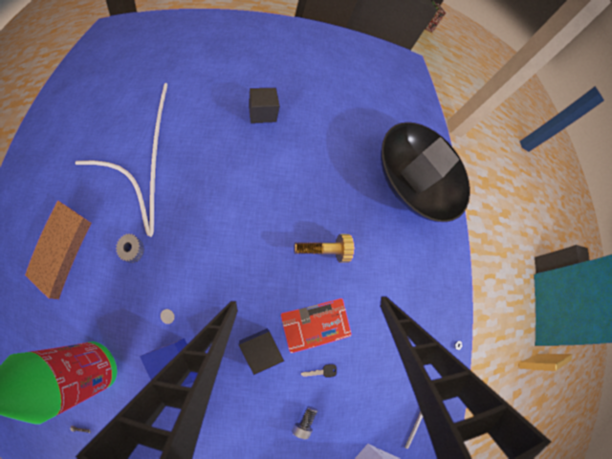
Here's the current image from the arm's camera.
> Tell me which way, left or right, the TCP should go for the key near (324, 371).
right
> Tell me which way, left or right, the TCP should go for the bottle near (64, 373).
left
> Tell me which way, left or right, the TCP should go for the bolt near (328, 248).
right
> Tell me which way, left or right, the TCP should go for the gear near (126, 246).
left
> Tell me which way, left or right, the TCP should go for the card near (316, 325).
right
